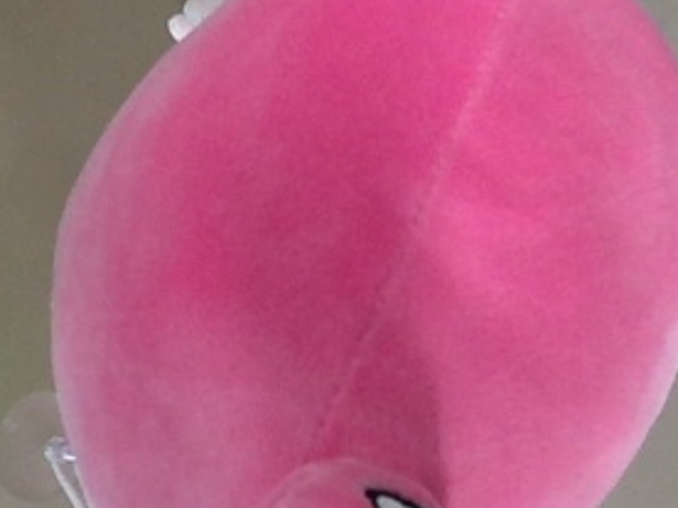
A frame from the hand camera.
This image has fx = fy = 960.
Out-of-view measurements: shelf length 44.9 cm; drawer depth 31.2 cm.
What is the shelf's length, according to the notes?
44.9 cm
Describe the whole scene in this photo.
A large, rounded pink object with a soft, plush-like surface fills most of the view, with a stitched seam running diagonally across it. At the bottom edge is a smaller pink bulge with a black-and-white marking. The background is a plain, dull grey-brown, with a clear round item at the lower left and a bit of something white at the top left.
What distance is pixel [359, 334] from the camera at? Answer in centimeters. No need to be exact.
18
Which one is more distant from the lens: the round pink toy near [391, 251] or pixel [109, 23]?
pixel [109, 23]
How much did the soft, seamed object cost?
The photo can't tell me that.
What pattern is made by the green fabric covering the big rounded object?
The fabric is pink, not green.
